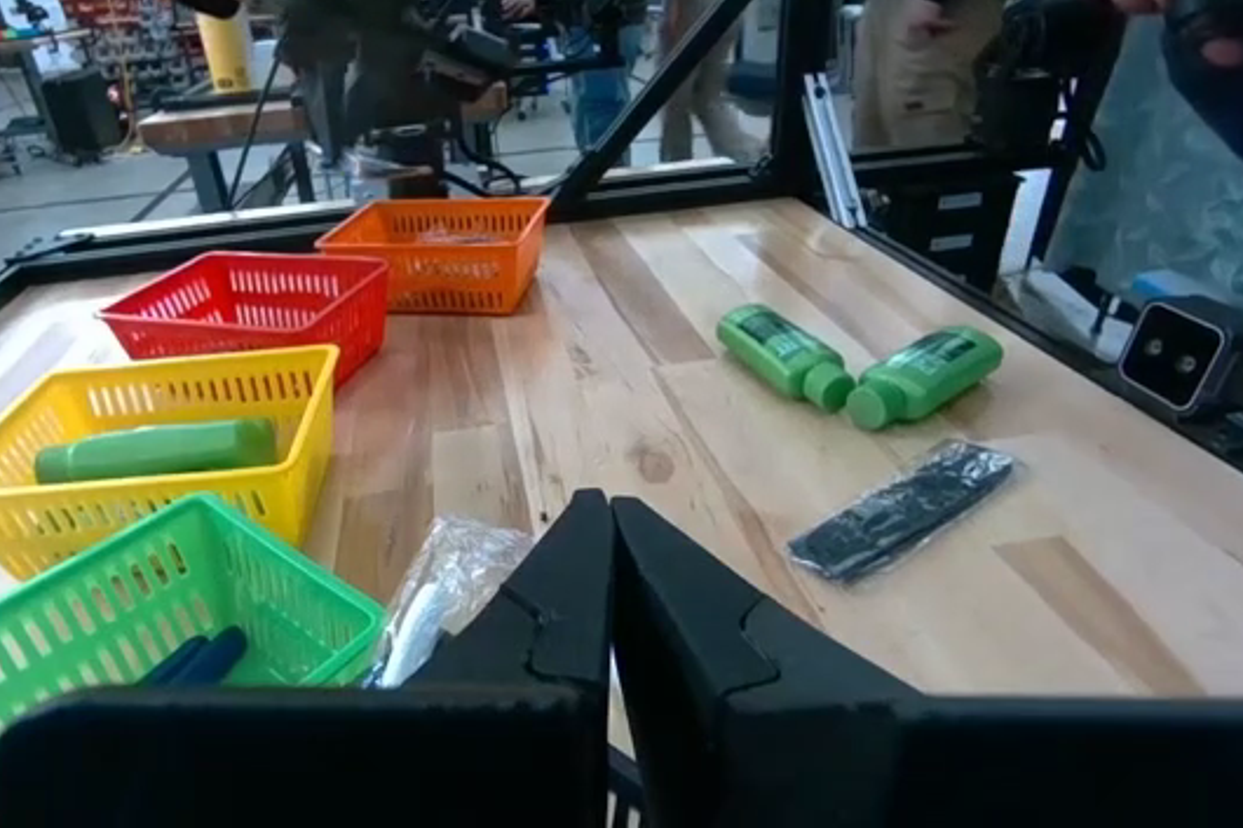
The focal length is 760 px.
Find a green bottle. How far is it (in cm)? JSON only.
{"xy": [779, 350], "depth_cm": 48.9}
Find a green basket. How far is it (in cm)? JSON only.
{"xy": [191, 573], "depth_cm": 32.4}
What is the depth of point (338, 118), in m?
0.461
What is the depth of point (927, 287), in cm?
62.2
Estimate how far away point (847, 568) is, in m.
0.344
